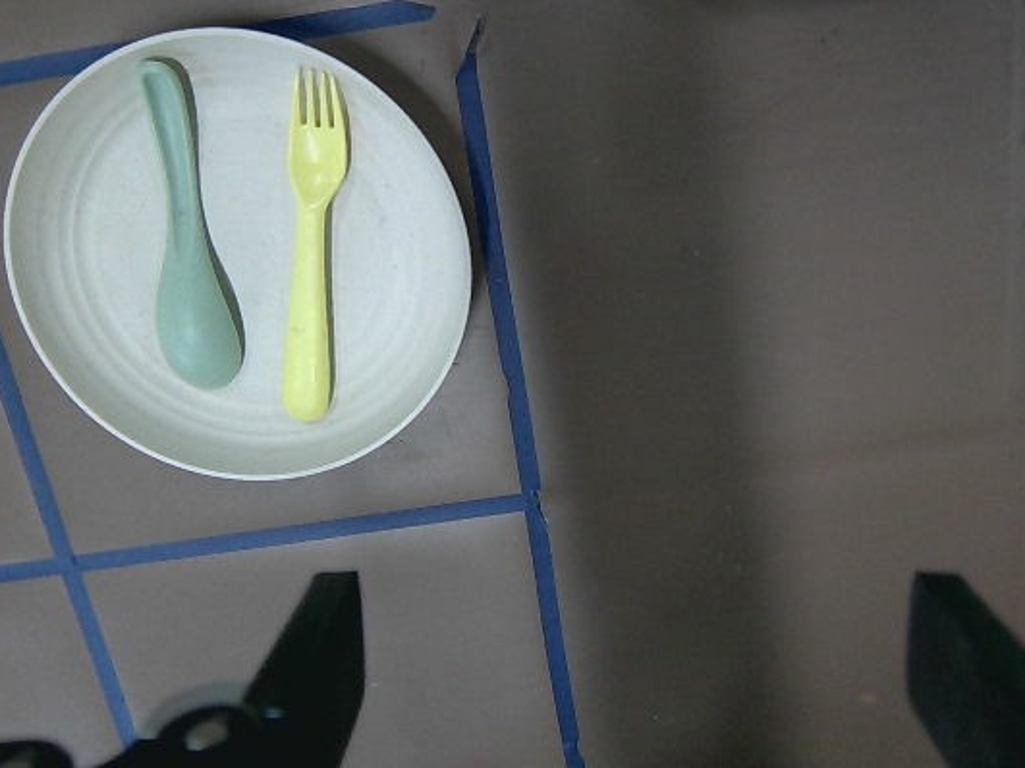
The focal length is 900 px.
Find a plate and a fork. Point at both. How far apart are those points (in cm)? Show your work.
Plate: pixel (83, 207), depth ≈ 40.3 cm
Fork: pixel (319, 126), depth ≈ 38.9 cm
Difference across the image ≈ 11.4 cm
Depth difference = 40.3 - 38.9 = 1.4 cm
Distance = sqrt(difference across the image^2 + depth difference^2) = sqrt(11.4^2 + 1.4^2) = 11.5 cm
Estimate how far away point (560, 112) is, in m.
0.402
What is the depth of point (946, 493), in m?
0.467
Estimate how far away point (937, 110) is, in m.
0.405
